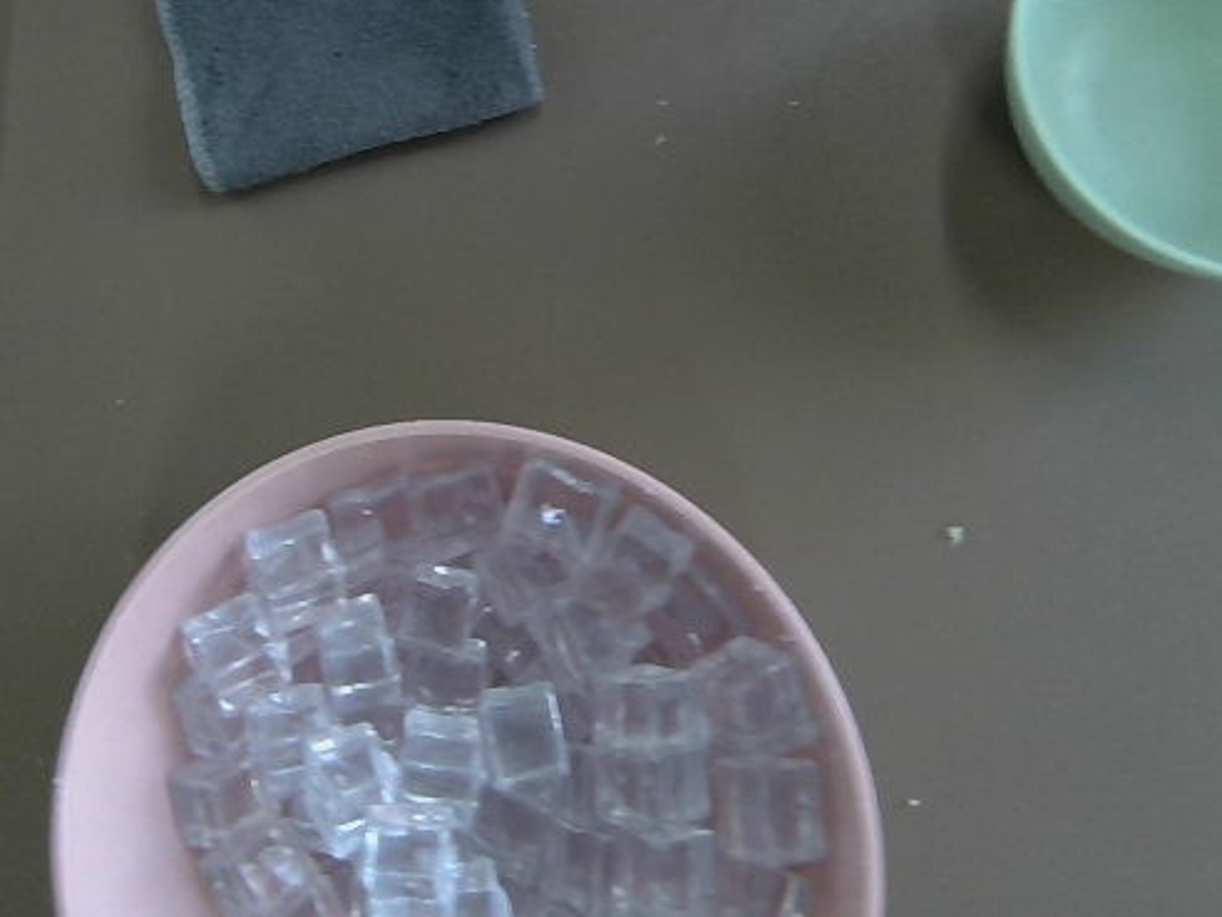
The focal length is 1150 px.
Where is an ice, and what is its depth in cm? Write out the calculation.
Location: (520, 716)
Opposite edges: (514, 687), (531, 790)
Span in the image = sqrt((531 - 514)^2 + (790 - 687)^2) = 104 px
True span ≈ 2.8 cm
Depth = focal length * true span / span in the image = 1150 * 2.8 / 104 = 31.0 cm
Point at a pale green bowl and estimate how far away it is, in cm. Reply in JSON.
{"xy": [1158, 28], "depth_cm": 36.4}
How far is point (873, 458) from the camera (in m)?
0.367
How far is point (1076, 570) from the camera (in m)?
0.355
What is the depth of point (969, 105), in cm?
38.0
